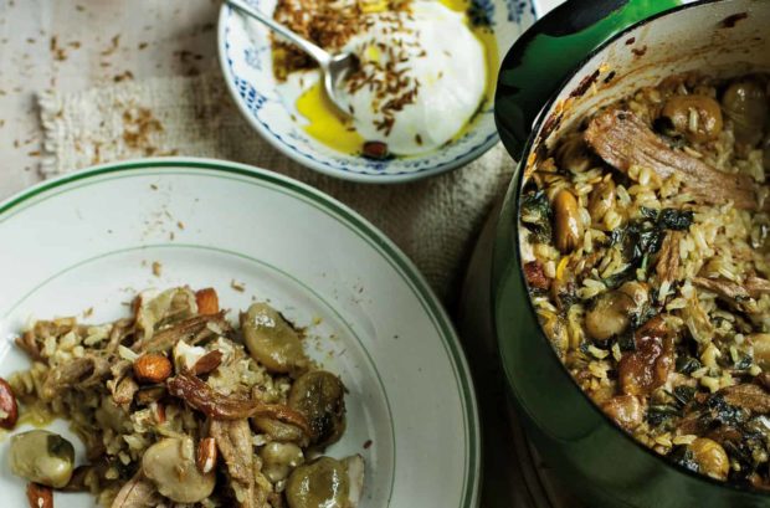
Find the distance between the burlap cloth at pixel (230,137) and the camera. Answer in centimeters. 78.3 centimeters.
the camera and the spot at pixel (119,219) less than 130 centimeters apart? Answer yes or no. Yes.
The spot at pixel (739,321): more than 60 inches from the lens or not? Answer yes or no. No.
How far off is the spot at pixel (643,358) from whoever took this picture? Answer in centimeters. 62.2 centimeters.
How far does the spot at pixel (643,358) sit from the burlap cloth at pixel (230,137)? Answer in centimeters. 27.1 centimeters.
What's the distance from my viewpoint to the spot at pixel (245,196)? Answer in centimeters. 71.6 centimeters.
